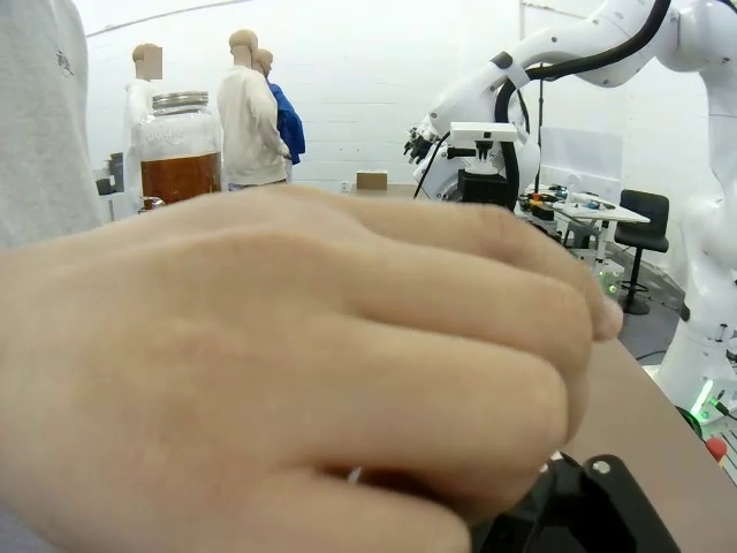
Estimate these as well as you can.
Depth of the spot at (x=727, y=184) from the viewer?
464 millimetres.
Is the spot at (x=610, y=110) more in the foreground than the spot at (x=547, y=39)?
No.
how far the spot at (x=442, y=75) from the spot at (x=547, y=39)
3624 millimetres.
For my depth test, please say which of the spot at (x=442, y=75) and the spot at (x=339, y=292) is the farther object.
The spot at (x=442, y=75).
Given the spot at (x=165, y=183) and the spot at (x=227, y=57), return the one farther from the camera.
The spot at (x=227, y=57).
Checking: how far is the spot at (x=610, y=110) from the spot at (x=165, y=183)?
4435 millimetres.
